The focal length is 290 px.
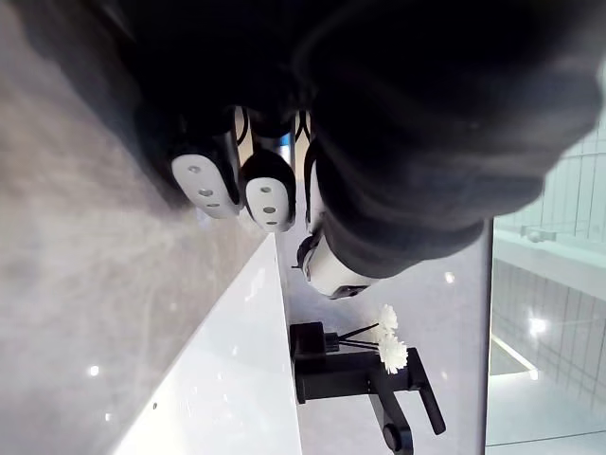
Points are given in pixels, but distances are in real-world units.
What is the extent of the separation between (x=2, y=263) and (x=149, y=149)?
0.052 meters

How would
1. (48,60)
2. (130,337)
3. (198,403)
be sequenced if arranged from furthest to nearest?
(198,403)
(130,337)
(48,60)

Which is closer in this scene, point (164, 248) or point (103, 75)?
point (103, 75)

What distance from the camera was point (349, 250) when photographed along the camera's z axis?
0.076 m

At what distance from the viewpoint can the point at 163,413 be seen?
192mm

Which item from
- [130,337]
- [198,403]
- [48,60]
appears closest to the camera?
[48,60]

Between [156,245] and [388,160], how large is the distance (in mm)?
84

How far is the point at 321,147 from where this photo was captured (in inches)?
2.58

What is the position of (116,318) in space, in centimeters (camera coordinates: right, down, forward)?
(-5.5, 2.3, 8.1)

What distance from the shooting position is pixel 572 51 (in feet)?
0.129

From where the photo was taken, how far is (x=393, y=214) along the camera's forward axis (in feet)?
0.196

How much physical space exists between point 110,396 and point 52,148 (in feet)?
0.213

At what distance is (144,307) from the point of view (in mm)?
93

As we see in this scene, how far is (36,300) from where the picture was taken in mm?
59

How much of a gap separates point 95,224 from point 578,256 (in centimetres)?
121.5

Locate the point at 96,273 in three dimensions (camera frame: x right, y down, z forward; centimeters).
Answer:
(-5.6, 1.0, 7.4)

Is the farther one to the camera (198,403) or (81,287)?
(198,403)

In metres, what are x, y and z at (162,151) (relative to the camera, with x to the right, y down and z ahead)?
(-0.051, -0.029, 0.099)

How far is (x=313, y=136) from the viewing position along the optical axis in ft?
0.228

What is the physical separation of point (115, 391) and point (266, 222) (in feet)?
0.233

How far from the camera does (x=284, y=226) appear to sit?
4.73 inches

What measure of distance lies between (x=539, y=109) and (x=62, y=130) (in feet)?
0.308
